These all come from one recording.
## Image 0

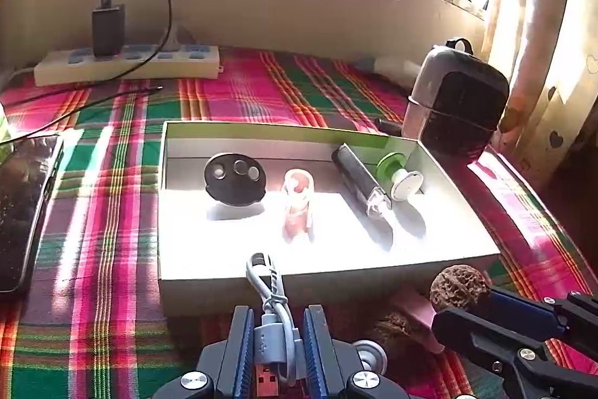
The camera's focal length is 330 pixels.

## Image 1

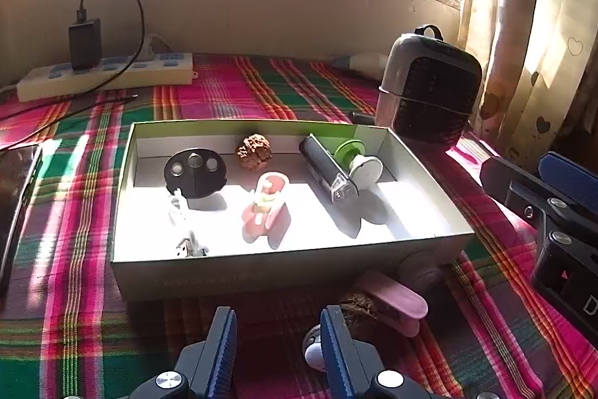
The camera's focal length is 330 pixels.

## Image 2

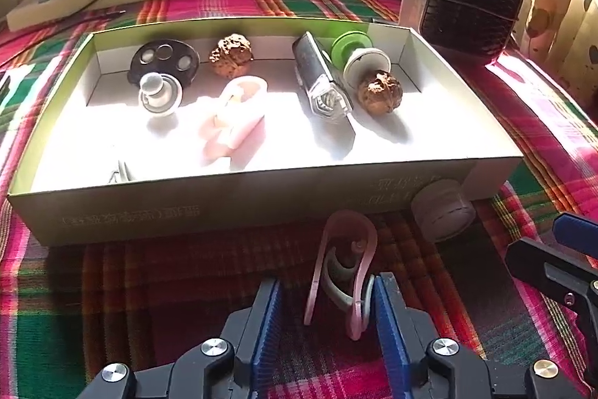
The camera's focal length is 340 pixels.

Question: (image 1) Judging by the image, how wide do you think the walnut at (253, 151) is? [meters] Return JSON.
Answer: {"result_m": 0.027}

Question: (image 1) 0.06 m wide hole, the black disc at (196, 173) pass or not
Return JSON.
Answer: {"result": true}

